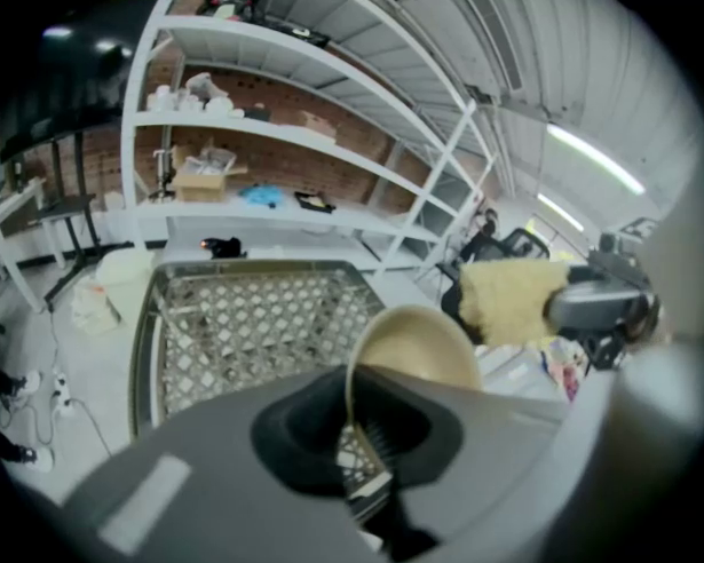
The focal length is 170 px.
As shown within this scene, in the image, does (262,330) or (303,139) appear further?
(303,139)

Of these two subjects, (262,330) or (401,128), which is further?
(401,128)

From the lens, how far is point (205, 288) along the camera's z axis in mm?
325

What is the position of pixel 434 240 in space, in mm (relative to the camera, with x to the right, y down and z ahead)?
(1043, -513, 2034)

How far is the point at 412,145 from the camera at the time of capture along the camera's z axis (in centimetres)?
144.1

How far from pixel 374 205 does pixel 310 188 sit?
76.8cm

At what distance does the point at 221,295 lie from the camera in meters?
0.333

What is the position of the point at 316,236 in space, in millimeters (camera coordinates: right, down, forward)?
(-346, -443, 1632)

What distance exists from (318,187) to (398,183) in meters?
0.728

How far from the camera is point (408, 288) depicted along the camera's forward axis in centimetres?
197.9

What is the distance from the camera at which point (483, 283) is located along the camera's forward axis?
103mm

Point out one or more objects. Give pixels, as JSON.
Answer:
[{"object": "tilted bowl", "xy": [424, 348]}]

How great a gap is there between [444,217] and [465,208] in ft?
0.979

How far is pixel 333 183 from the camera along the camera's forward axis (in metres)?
1.485

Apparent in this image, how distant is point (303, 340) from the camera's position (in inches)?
13.71

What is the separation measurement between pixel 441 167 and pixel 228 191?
1.593 meters

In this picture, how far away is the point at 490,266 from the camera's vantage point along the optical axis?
0.352 ft

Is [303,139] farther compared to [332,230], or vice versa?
[332,230]
